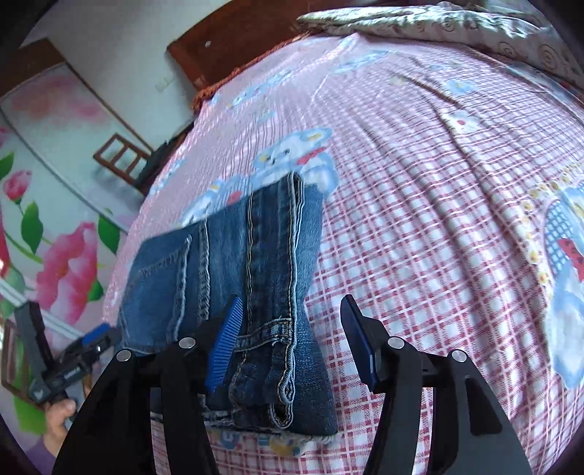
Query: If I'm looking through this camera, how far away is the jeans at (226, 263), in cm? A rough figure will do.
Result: ~16 cm
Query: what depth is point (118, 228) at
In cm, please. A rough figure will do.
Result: ~121 cm
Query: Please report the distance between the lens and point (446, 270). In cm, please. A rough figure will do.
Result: ~11 cm
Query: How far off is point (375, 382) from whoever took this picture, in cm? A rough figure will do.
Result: ~6 cm
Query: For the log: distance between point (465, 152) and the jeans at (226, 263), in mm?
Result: ~212 mm
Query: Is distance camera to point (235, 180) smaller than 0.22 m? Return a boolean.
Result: False
